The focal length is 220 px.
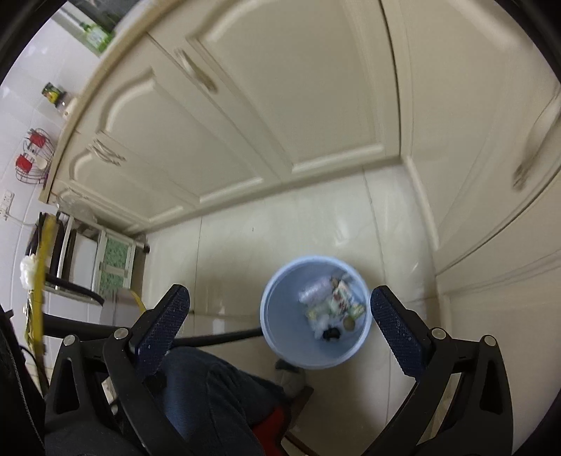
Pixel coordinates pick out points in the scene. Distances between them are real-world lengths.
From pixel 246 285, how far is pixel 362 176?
60.5 cm

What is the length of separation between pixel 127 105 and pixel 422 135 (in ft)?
2.431

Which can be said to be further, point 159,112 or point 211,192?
point 211,192

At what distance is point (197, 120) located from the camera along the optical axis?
491 mm

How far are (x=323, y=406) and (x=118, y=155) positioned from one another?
43.13 inches

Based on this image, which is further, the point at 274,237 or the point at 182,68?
the point at 274,237

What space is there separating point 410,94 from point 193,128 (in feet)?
1.805

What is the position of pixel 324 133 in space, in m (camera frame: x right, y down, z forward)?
(0.130, -0.260, 0.562)

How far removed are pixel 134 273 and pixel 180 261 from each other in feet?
1.339

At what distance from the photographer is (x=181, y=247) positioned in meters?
1.067

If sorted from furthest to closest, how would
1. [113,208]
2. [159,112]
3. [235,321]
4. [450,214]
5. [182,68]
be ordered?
[113,208]
[235,321]
[159,112]
[450,214]
[182,68]

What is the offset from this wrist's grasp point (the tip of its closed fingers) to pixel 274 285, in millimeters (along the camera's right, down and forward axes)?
(-11, 105, 372)

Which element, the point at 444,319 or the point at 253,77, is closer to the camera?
the point at 253,77

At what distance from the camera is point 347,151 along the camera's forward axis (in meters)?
0.633

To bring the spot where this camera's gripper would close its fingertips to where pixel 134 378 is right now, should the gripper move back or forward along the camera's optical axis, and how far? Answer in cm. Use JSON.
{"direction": "back", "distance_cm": 8.7}

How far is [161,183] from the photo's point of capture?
73.8cm

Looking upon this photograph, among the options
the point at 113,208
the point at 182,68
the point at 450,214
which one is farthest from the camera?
the point at 113,208

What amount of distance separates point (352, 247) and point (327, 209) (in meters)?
0.170

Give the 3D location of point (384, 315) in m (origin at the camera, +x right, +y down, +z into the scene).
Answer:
(0.051, 0.043, 0.089)

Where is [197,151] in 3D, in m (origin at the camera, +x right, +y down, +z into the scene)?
(-0.246, -0.227, 0.602)

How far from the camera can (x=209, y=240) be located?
3.220 feet

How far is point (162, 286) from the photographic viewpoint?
1.052m

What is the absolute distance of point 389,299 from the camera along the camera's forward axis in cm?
8.8

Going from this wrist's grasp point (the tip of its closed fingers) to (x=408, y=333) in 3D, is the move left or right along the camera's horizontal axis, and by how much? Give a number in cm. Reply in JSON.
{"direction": "right", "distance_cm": 5.1}

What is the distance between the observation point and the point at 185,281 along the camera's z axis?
0.978 metres

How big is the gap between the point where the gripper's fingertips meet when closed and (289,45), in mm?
432

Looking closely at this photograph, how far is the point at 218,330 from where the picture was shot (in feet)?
2.658
